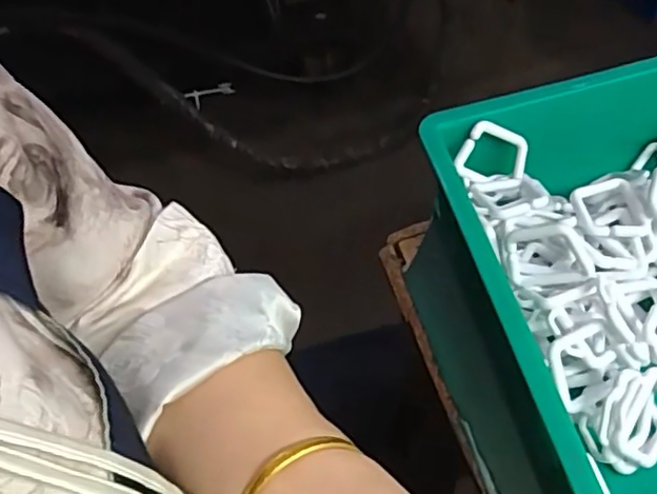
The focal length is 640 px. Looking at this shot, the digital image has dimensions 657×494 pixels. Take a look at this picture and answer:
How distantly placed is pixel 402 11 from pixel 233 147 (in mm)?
540

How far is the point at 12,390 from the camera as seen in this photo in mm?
199

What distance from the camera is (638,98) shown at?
45.8 cm

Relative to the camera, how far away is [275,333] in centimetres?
31.8

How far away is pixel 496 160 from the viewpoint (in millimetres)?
465

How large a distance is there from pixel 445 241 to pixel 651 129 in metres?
0.19

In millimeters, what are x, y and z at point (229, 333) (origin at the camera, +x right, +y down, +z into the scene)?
(-43, 40, 300)

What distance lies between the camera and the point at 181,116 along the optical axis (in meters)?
1.62

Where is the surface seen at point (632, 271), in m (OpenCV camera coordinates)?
(0.197, 0.015, 0.386)

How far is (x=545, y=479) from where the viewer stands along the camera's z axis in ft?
1.17

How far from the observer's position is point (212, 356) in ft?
0.94

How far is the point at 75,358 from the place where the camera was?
0.23 meters

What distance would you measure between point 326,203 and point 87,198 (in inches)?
53.09

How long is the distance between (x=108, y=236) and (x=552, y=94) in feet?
1.05

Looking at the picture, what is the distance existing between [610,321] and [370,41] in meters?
1.39

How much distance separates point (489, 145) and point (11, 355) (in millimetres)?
347

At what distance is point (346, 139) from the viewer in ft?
5.98

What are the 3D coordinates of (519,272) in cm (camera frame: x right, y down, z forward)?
(12.5, 1.6, 39.9)
